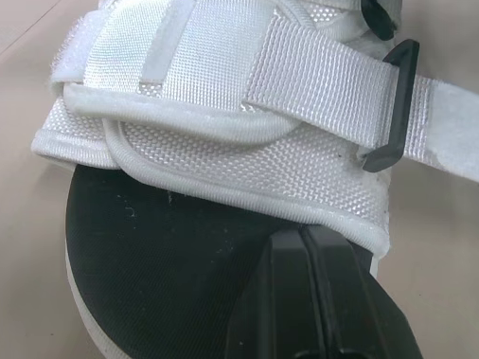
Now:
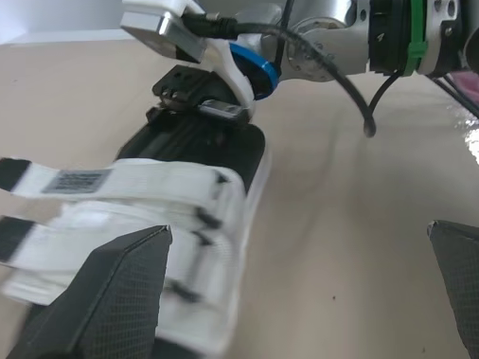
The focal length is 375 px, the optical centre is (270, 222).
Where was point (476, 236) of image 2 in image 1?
on the gripper
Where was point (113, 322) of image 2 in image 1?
on the gripper
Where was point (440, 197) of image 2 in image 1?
out of view
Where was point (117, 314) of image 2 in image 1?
on the gripper
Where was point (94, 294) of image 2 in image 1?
on the gripper
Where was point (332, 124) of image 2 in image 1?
out of view
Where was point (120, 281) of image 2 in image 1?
on the gripper
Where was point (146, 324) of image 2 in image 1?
on the gripper
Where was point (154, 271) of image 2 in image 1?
on the gripper
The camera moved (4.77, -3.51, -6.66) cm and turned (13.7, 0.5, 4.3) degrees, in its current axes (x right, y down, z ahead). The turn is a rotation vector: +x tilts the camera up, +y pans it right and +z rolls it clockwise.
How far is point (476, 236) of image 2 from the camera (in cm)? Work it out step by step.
In image 1: it moves with the camera, so can't triangulate
Depth by eye ≈ 8.0 cm
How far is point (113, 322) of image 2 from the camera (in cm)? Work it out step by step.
In image 1: it moves with the camera, so can't triangulate
Depth by eye ≈ 6.6 cm
